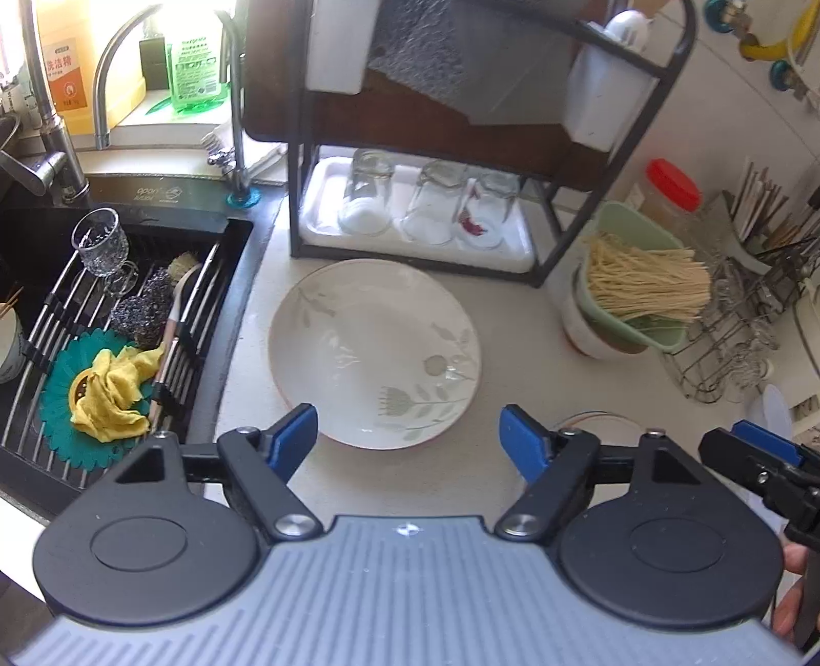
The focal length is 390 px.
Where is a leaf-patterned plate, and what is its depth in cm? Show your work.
Location: (371, 343)
Edges: (296, 285), (454, 421)
Apparent size = sqrt((454 - 296)^2 + (421 - 285)^2) = 208 px
Actual size ≈ 18.5 cm
Depth = focal length * actual size / apparent size = 390 * 18.5 / 208 = 34.7 cm
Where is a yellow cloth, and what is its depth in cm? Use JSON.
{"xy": [101, 415], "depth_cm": 30.8}
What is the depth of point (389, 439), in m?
0.294
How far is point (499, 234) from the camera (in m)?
0.448
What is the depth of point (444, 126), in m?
0.362
